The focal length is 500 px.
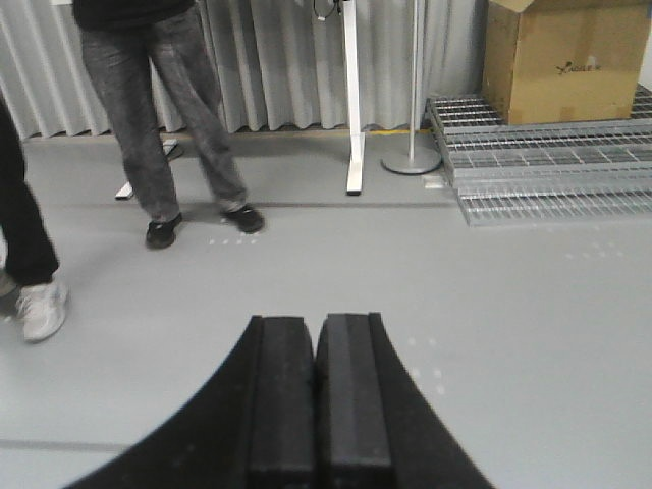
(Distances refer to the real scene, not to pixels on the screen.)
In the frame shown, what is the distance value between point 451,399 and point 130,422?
769mm

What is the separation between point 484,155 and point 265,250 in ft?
3.105

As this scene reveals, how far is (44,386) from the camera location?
52.76 inches

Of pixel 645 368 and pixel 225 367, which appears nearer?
pixel 225 367

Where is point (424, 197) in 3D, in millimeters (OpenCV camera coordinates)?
(453, -99, 2061)

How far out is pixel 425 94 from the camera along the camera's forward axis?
2.642 m

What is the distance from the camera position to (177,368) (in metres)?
1.356

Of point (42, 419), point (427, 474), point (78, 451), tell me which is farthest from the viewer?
point (42, 419)

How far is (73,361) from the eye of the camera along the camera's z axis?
4.631ft

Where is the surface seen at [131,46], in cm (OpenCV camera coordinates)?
(-55.3, -53.3, 154.6)

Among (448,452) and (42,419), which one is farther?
(42,419)

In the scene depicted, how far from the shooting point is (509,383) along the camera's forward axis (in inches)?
48.29

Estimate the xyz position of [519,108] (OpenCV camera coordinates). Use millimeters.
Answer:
(828, -455, 2042)

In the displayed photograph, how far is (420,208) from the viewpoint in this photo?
6.500 feet

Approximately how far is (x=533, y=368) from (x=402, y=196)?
965 mm

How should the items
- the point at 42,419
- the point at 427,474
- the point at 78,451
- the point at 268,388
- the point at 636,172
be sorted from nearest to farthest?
the point at 427,474 → the point at 268,388 → the point at 78,451 → the point at 42,419 → the point at 636,172

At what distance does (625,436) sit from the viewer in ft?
3.552

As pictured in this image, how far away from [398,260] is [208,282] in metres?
0.642

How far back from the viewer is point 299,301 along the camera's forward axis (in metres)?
1.557

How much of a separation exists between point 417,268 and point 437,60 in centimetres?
142.8

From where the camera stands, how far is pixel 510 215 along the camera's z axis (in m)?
1.871

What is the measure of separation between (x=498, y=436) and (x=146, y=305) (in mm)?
1077

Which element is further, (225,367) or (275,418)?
(225,367)
